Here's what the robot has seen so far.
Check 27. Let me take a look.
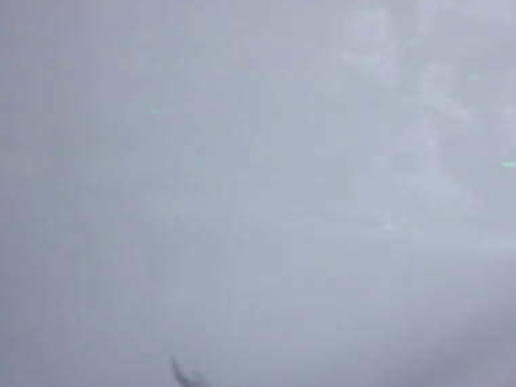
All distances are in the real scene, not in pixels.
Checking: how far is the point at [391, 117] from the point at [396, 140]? Approx. 0.014 m
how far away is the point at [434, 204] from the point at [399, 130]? Approx. 0.050 m
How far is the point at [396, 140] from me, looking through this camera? Approx. 0.361 m
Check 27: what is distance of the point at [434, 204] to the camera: Approx. 0.365 m
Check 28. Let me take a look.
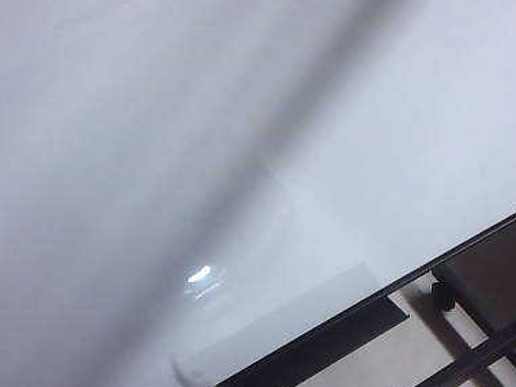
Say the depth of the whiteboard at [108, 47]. Approx. 0.289 m
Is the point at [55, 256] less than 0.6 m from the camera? Yes
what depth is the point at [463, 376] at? Approx. 0.891 m
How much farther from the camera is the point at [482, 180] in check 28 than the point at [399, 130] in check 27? 0.188 m
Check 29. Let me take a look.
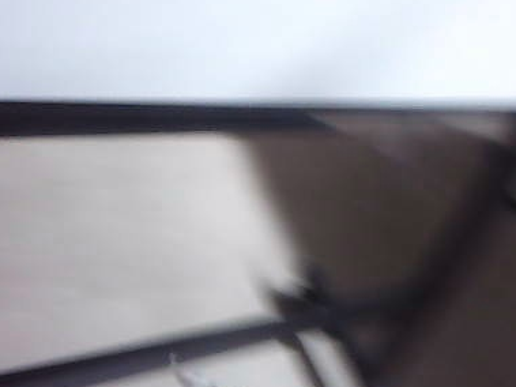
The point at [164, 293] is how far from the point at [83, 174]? Approx. 0.371 m
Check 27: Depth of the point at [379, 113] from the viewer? Approx. 0.360 m
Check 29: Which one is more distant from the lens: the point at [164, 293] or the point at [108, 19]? The point at [164, 293]
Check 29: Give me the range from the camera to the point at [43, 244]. Approx. 1.250 m
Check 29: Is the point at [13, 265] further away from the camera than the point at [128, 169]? No
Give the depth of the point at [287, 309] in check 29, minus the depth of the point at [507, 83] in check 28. 0.827 m
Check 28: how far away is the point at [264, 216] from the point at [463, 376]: Approx. 0.597 m
